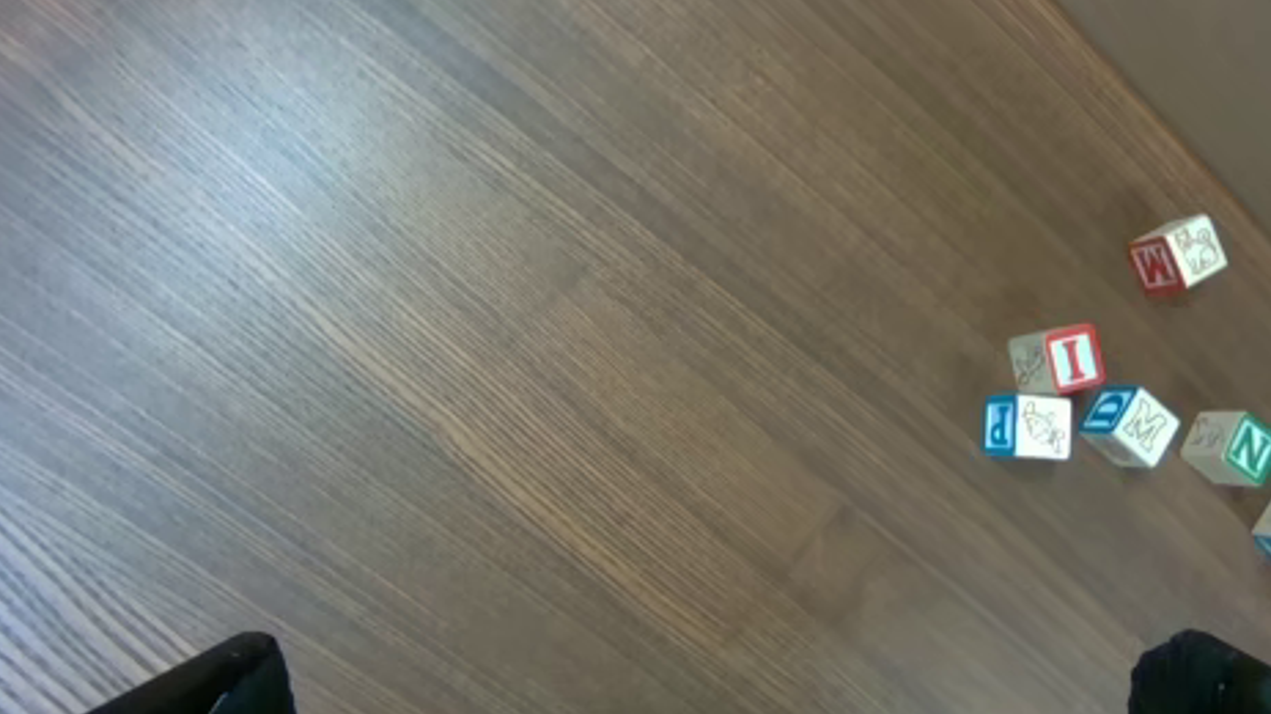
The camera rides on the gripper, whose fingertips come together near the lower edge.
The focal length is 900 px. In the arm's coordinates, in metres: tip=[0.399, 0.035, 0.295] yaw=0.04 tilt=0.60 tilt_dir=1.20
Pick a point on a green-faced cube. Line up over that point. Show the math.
Green-faced cube: pixel (1231, 448)
Where the gripper would land: (538, 497)
Gap right in the image ≈ 0.349 m
Gap up in the image ≈ 0.025 m
Image right, in the arm's axes = (cos(yaw), sin(yaw)) = (cos(0.04), sin(0.04)) = (0.999, 0.040)
Image up, in the arm's axes = (-sin(yaw), cos(yaw)) = (-0.040, 0.999)
Move = gap right · image right + gap up · image up = 0.349 · (0.999, 0.040) + 0.025 · (-0.040, 0.999) = (0.348, 0.039) m
Target = tip + move = (0.399, 0.035) + (0.348, 0.039) = (0.747, 0.074) m
Length of the move = √(0.348² + 0.039²) = 0.350 m
Lined up to begin with (within 0.02 m)? 0.350 ≥ 0.02, so no
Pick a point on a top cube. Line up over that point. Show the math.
Top cube: pixel (1176, 254)
Where the gripper would land: (538, 497)
Gap right in the image ≈ 0.317 m
Gap up in the image ≈ 0.125 m
Image right, in the arm's axes = (cos(yaw), sin(yaw)) = (cos(0.04), sin(0.04)) = (0.999, 0.040)
Image up, in the arm's axes = (-sin(yaw), cos(yaw)) = (-0.040, 0.999)
Move = gap right · image right + gap up · image up = 0.317 · (0.999, 0.040) + 0.125 · (-0.040, 0.999) = (0.312, 0.138) m
Target = tip + move = (0.399, 0.035) + (0.312, 0.138) = (0.711, 0.173) m
Length of the move = √(0.312² + 0.138²) = 0.341 m
Lined up to begin with (within 0.02 m)? 0.341 ≥ 0.02, so no
